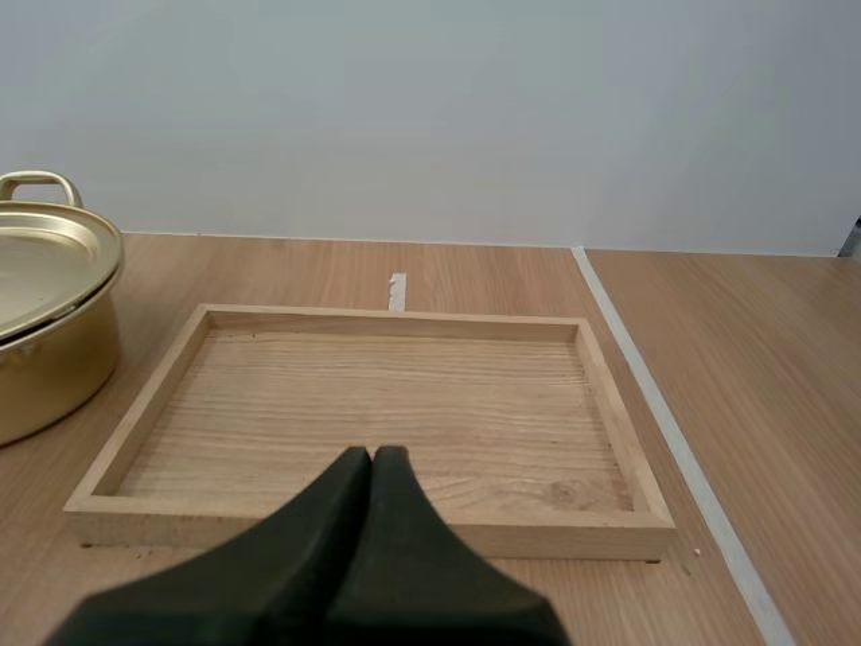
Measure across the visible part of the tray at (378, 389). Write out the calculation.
True size ≈ 26.0 cm
Edge pixels: (118, 424), (637, 440)
Apparent size = sqrt((637 - 118)^2 + (440 - 424)^2) = 519 px
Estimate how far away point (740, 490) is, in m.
0.27
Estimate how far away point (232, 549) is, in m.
0.07
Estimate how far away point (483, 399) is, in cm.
30.5
